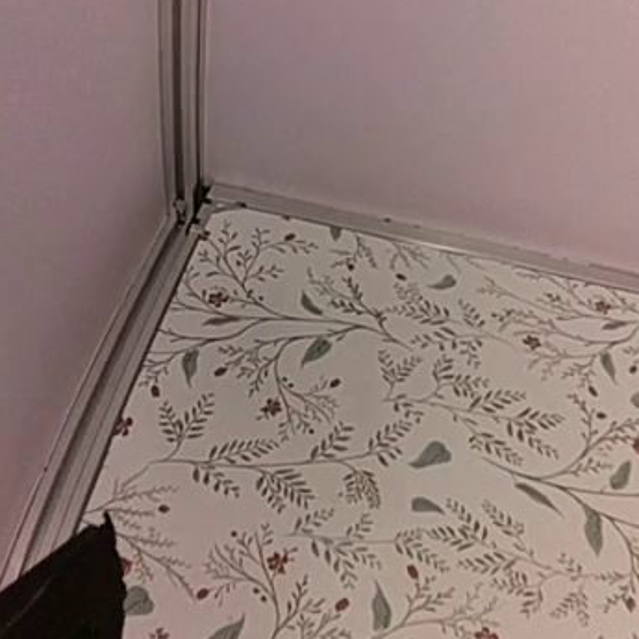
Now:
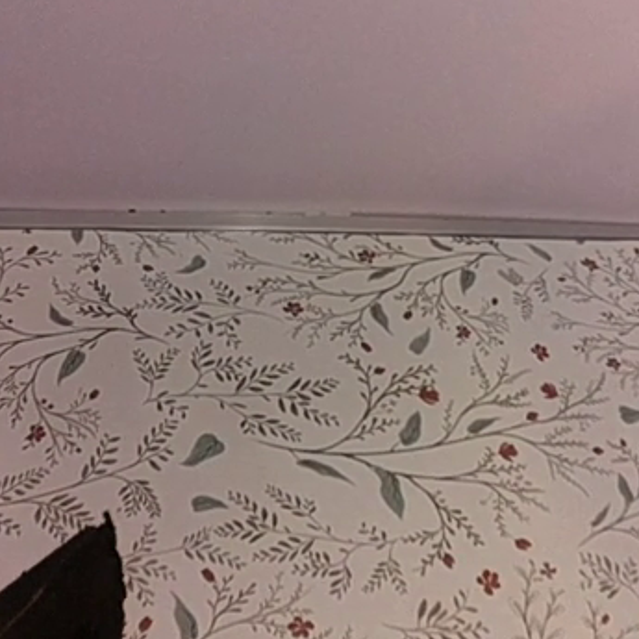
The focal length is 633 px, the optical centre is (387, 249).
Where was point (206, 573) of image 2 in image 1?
[411, 569]
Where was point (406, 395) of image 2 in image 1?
[621, 443]
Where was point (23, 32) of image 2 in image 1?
[325, 33]
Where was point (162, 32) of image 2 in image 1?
[459, 60]
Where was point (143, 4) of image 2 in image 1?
[447, 31]
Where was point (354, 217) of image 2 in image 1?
[593, 268]
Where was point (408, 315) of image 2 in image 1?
[633, 370]
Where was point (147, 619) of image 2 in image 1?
[345, 600]
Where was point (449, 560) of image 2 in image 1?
[631, 604]
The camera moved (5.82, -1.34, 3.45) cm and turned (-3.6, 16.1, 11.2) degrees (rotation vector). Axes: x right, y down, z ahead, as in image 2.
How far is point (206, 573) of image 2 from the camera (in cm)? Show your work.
In image 1: (411, 569)
Lens distortion: too large to triangulate
Depth by eye: about 34.0 cm
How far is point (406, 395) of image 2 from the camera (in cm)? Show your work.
In image 1: (621, 443)
Lens distortion: too large to triangulate
Depth by eye: about 47.1 cm
